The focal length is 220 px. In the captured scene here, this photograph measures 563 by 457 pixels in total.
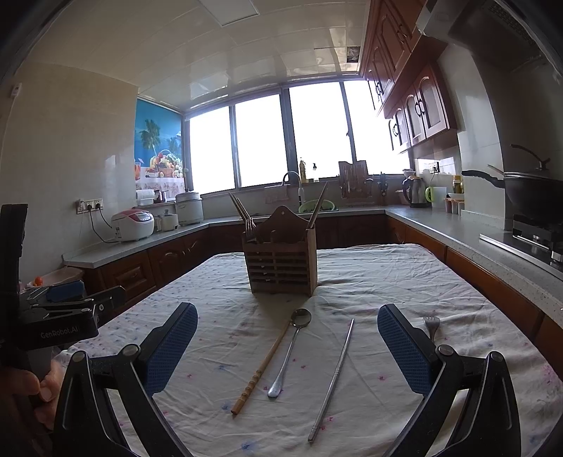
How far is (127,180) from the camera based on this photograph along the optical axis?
4.720ft

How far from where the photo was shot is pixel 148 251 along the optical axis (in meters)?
1.11

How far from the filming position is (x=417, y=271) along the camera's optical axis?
46.0 cm

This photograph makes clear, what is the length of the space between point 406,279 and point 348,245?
1130mm

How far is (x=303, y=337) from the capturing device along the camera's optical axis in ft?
0.99

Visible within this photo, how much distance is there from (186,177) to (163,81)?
1291mm

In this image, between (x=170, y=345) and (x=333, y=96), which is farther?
(x=333, y=96)

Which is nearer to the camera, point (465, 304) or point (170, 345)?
point (170, 345)

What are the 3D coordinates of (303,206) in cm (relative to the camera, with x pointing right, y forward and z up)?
(15.1, 188.3, 30.5)

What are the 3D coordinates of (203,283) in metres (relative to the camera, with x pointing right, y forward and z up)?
(-0.228, 0.557, -0.116)

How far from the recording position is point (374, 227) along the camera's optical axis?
4.823 ft

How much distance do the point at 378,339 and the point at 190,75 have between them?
7.850 feet

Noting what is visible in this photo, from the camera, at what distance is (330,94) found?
1.98 m

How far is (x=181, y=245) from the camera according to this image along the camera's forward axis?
1.42 m

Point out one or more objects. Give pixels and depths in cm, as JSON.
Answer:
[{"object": "spoon", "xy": [277, 385], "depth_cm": 21.0}]

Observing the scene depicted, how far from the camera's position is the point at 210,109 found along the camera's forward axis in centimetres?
224.3

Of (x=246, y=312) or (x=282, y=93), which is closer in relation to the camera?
(x=246, y=312)

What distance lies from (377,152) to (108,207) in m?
2.56
